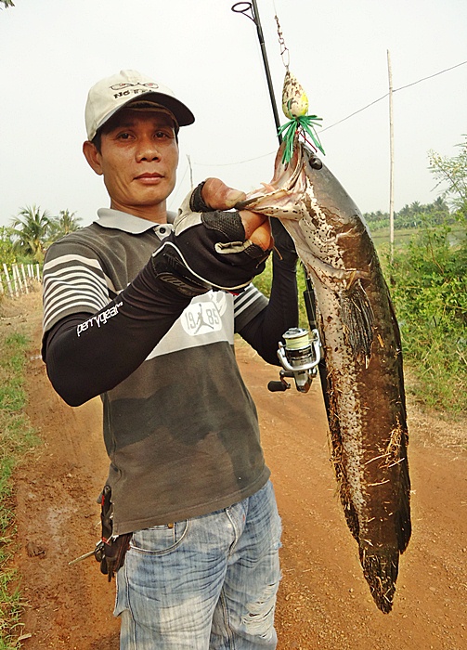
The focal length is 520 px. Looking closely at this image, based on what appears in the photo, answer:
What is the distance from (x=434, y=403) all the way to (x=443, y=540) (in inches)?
99.2

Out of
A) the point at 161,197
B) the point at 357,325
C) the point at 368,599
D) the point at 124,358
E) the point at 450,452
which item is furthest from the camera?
the point at 450,452

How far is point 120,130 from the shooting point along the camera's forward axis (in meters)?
2.14

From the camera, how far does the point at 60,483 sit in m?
5.61

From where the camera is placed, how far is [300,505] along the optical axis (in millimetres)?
4883

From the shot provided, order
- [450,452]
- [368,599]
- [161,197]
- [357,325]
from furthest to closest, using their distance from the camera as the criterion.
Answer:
[450,452], [368,599], [161,197], [357,325]

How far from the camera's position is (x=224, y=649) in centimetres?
225

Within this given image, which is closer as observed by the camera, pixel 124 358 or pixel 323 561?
pixel 124 358

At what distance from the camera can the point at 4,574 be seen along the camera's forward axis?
406cm

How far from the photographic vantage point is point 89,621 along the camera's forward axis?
366 centimetres

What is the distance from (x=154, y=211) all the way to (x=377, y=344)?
1.11 m

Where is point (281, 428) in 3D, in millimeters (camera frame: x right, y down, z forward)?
(590, 1265, 6410)

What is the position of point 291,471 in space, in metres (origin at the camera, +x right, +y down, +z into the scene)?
(0.60, 1.52, 5.44)

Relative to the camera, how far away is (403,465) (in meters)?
2.04

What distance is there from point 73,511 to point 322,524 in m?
2.38

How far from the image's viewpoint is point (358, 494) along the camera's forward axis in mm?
2053

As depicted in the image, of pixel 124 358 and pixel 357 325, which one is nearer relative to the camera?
pixel 124 358

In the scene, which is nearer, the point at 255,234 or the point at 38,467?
the point at 255,234

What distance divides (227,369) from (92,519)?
137 inches

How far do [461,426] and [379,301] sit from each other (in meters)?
4.85

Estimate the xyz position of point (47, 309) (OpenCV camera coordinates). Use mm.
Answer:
(-593, -49, 1676)

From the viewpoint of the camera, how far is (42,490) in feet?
17.8

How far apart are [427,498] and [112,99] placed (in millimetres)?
4299
